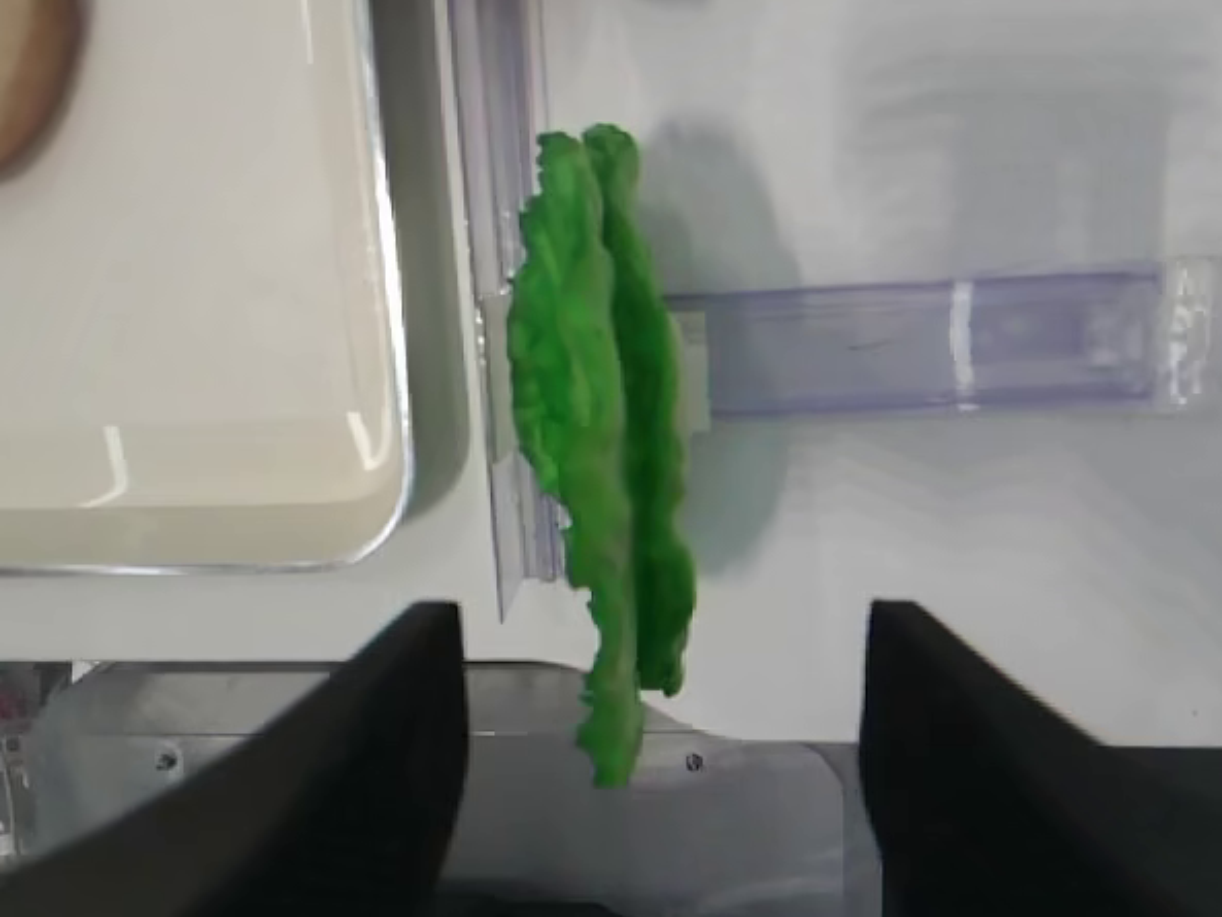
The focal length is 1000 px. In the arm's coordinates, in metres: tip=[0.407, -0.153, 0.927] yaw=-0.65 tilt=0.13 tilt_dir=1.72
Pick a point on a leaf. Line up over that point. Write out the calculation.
Leaf: pixel (604, 433)
Where the gripper would land: (686, 534)
Gap right in the image ≈ -0.011 m
Gap up in the image ≈ 0.022 m
Image right, in the arm's axes = (cos(yaw), sin(yaw)) = (cos(-0.65), sin(-0.65)) = (0.796, -0.605)
Image up, in the arm's axes = (-sin(yaw), cos(yaw)) = (0.605, 0.796)
Move = gap right × image right + gap up × image up = -0.011 × (0.796, -0.605) + 0.022 × (0.605, 0.796) = (0.005, 0.024) m
Target = tip + move = (0.407, -0.153) + (0.005, 0.024) = (0.412, -0.129) m
Length of the move = √(0.005² + 0.024²) = 0.025 m
Lined up already (within 0.02 m)? 0.025 ≥ 0.02, so no
